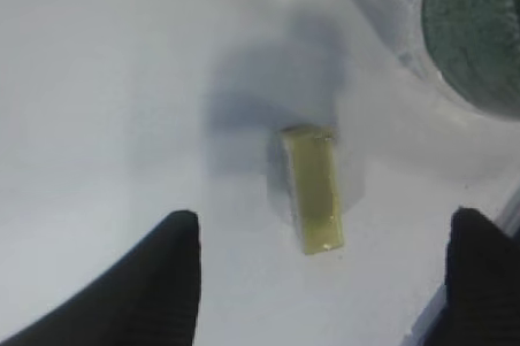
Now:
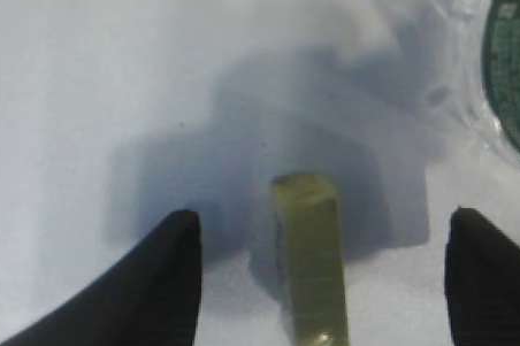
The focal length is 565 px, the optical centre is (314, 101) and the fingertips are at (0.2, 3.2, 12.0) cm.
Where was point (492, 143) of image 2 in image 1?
[443, 91]
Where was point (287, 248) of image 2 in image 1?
[293, 176]
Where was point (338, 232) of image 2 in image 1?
[331, 160]
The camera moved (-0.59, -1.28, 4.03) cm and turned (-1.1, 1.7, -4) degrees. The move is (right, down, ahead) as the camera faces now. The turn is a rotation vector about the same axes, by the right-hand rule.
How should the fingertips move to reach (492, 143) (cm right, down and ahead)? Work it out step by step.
Same point in image 1: (443, 91)
Lens distortion: small
Corrected for the turn = (443, 91) rotated by (1.1, -1.7, 4) degrees = (426, 89)
Disparity in x = 426 − 492 = -66 px
Pixels from centre = 426 − 314 = 112 px
Depth = (focal length × move right − pixels from centre × move ahead) / disparity = (565 × (-0.59) − 112 × 4.03) / (-66) = (-333.35 − 451.36) / (-66) = -784.71 / (-66) = 11.9 cm
Right of the camera = (x − centre x) × depth / focal length = (492 − 314) × 11.9 / 565 = 3.7 cm
Down from the camera = (y − centre y) × depth / focal length = (143 − 101) × 11.9 / 565 = 0.9 cm
From the fingertips = (right, down, depth) − fingertips = (3.7, 0.9, 11.9) − (0.2, 3.2, 12.0) = (3.5, -2.3, -0.1) cm
Between the fingers? no
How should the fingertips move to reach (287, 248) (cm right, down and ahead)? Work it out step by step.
Same point in image 1: (293, 176)
Lens distortion: small
Corrected for the turn = (293, 176) rotated by (1.1, -1.7, 4) degrees = (271, 163)
Disparity in y = 163 − 248 = -85 px
Pixels from centre = 163 − 101 = 62 px
Depth = (focal length × move down − pixels from centre × move ahead) / disparity = (565 × (-1.28) − 62 × 4.03) / (-85) = (-723.2 − 249.86) / (-85) = -973.06 / (-85) = 11.4 cm
Right of the camera = (x − centre x) × depth / focal length = (287 − 314) × 11.4 / 565 = -0.5 cm
Down from the camera = (y − centre y) × depth / focal length = (248 − 101) × 11.4 / 565 = 3.0 cm
From the fingertips = (right, down, depth) − fingertips = (-0.5, 3.0, 11.4) − (0.2, 3.2, 12.0) = (-0.7, -0.2, -0.6) cm
Between the fingers? yes
